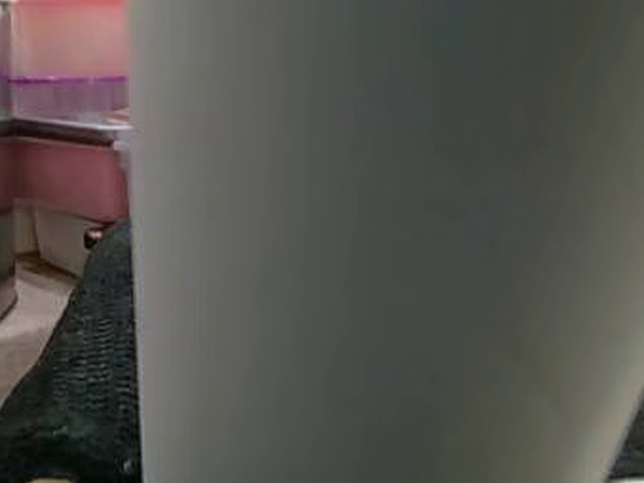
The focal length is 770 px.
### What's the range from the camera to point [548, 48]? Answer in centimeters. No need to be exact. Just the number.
5

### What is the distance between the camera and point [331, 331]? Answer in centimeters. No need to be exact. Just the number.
6

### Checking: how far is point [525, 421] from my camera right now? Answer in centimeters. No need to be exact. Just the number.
7

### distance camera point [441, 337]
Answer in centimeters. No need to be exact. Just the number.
6

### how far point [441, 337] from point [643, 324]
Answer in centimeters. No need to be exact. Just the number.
2

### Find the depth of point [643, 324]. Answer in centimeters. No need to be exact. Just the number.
7

